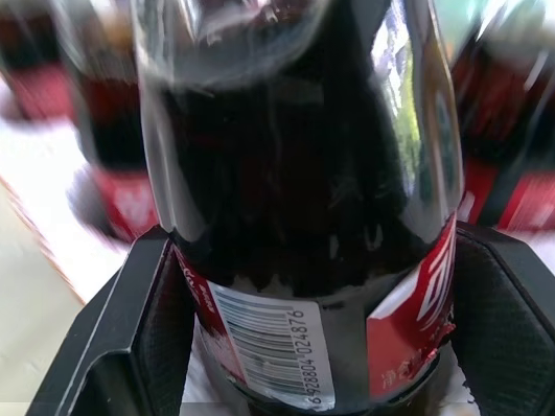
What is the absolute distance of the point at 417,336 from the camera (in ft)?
0.228

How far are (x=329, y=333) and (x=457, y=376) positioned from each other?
0.044m

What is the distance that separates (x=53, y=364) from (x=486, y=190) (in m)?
0.099

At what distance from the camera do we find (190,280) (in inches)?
2.66

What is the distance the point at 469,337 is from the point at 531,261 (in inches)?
0.71

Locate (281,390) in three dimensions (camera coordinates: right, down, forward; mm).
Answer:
(1, 32, 73)

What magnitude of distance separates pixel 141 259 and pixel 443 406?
0.231 feet

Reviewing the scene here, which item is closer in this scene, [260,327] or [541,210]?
[260,327]

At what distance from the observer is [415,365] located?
0.074m

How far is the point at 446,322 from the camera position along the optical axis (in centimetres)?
7.7

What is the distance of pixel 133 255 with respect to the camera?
0.073 meters

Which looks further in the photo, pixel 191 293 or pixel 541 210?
pixel 541 210

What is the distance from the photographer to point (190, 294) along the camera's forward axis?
0.245ft

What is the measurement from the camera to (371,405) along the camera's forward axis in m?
0.075

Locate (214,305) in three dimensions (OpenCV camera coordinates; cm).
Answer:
(-1.0, 1.6, 6.5)

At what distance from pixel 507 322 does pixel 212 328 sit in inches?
1.91

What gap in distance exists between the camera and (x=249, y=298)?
0.061 meters

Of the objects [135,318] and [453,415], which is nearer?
[135,318]

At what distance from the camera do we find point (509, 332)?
0.068 meters

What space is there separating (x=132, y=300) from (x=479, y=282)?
0.196ft

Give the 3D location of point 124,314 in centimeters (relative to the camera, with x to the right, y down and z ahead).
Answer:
(-2.3, 1.6, 6.1)
